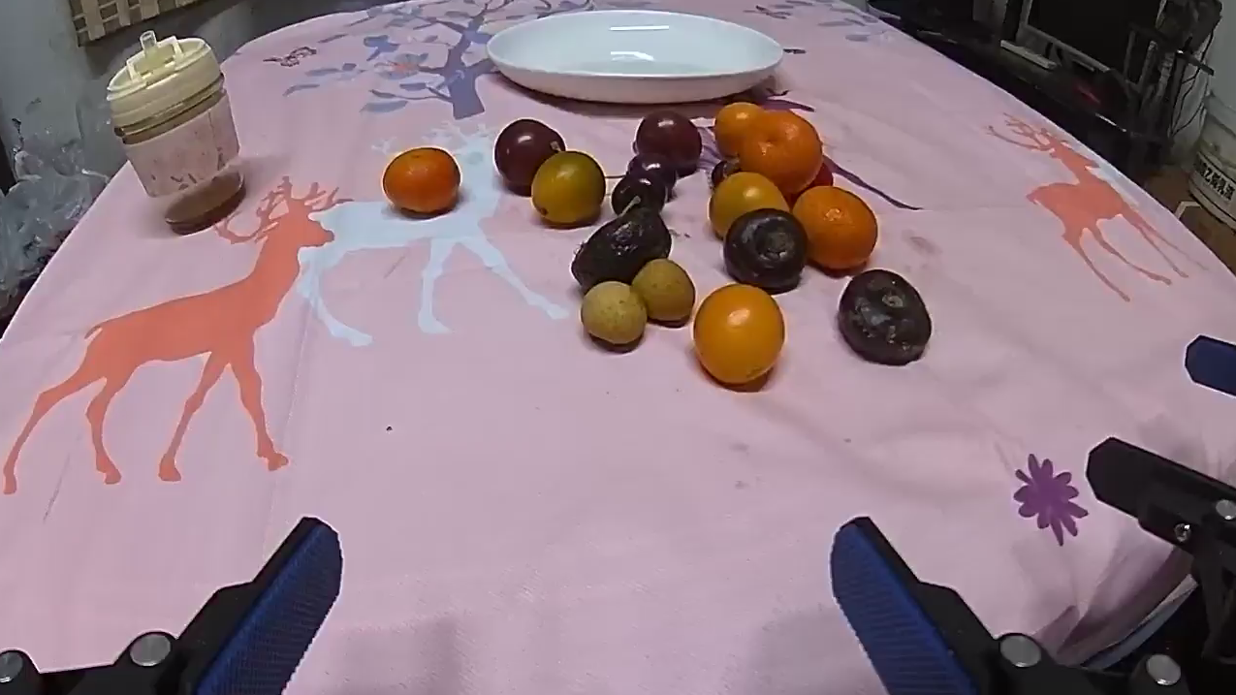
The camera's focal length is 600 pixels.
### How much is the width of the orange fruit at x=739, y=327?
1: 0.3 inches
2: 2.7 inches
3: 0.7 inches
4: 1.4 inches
4

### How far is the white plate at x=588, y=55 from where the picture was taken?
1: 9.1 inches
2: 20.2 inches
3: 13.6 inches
2

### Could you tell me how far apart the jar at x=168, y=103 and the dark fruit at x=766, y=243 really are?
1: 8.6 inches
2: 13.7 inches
2

